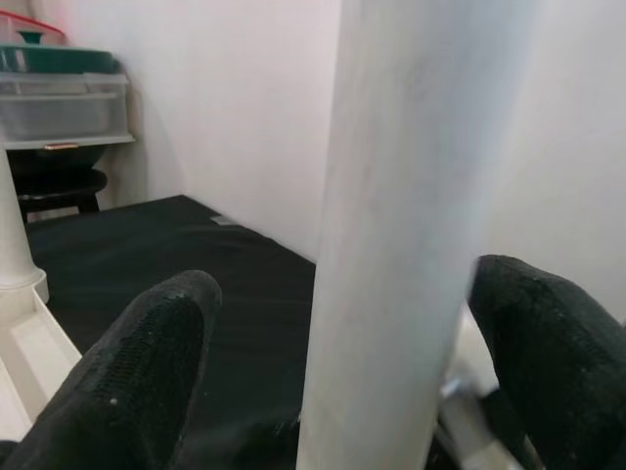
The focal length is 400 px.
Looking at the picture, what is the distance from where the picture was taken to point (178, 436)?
72mm

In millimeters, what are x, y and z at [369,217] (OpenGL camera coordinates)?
(10, 3, -69)

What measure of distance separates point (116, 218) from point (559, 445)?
2.954 feet

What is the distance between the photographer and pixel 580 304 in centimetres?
7.0

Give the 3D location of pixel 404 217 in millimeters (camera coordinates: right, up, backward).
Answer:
(15, 3, -66)

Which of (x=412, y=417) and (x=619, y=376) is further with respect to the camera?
(x=412, y=417)

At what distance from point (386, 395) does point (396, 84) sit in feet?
0.186

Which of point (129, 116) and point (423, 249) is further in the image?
point (129, 116)

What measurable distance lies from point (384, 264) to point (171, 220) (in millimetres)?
842

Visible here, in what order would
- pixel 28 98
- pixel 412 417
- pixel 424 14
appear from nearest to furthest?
pixel 424 14 → pixel 412 417 → pixel 28 98

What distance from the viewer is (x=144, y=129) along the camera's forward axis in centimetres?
100.8

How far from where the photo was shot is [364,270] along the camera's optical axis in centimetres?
7.3

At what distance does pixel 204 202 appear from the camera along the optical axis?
2.995 ft

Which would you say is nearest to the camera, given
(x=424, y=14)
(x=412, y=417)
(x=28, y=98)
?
(x=424, y=14)

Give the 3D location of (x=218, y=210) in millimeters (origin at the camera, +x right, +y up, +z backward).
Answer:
(-207, 52, -890)

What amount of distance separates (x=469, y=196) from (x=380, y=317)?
2.7 cm

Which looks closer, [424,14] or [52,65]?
[424,14]

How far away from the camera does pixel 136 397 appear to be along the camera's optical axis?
61 millimetres

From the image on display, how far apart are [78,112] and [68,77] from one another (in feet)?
0.254

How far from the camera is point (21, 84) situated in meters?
0.863

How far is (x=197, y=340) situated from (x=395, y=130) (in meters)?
0.056

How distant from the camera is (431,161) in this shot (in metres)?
0.063

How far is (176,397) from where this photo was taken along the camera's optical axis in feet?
0.235
